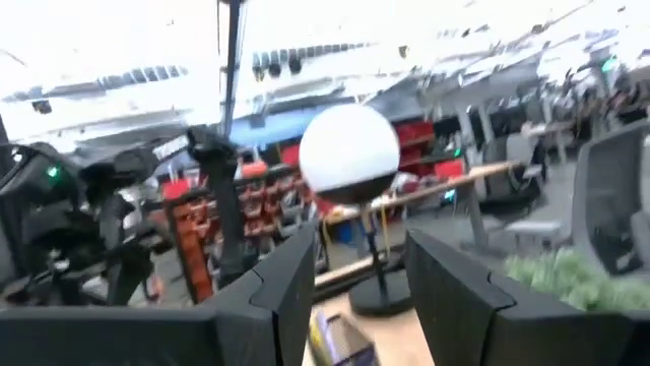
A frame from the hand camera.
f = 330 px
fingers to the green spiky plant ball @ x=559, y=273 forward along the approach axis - 0.164 m
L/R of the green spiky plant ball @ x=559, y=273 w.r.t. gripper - right
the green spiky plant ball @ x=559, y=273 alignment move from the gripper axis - right 0.211 m / down 0.131 m
